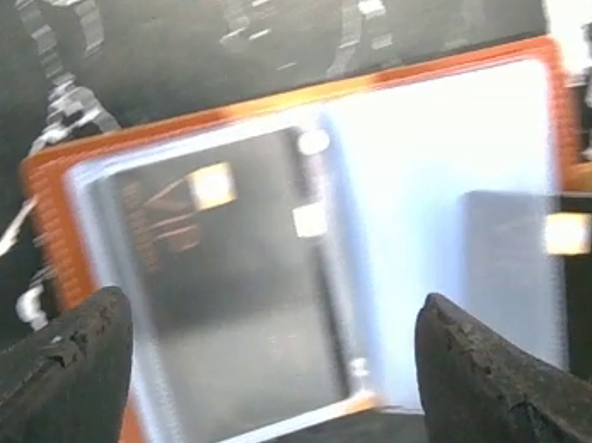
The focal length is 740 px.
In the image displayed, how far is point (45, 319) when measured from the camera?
0.711 ft

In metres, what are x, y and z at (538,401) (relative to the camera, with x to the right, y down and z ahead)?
(0.029, 0.022, 0.089)

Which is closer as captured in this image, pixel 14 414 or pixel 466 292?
pixel 14 414

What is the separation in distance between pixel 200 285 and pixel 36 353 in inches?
3.96

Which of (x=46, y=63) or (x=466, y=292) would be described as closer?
(x=46, y=63)

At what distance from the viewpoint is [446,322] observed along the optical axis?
12.4 cm

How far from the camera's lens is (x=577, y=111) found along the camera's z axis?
0.23m

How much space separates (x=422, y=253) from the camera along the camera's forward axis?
219mm

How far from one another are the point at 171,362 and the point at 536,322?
0.335ft

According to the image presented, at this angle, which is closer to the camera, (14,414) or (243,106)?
(14,414)

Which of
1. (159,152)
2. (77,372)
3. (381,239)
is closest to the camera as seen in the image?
(77,372)

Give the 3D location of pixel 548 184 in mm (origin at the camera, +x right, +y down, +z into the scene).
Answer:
(75, -11, 220)

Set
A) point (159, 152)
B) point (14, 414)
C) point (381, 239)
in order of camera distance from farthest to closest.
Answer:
1. point (381, 239)
2. point (159, 152)
3. point (14, 414)

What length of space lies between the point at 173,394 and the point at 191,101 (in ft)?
0.28

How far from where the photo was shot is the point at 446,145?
21.3 centimetres

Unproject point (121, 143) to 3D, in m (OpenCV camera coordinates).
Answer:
(-0.049, -0.022, 0.206)

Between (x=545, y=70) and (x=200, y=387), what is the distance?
0.14m

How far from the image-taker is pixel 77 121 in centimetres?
20.5

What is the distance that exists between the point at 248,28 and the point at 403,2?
4.6 cm

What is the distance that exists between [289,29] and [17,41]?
2.93 inches

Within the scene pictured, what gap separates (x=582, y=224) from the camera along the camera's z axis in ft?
0.62

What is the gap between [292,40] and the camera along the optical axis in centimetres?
21.0

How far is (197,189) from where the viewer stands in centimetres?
20.0
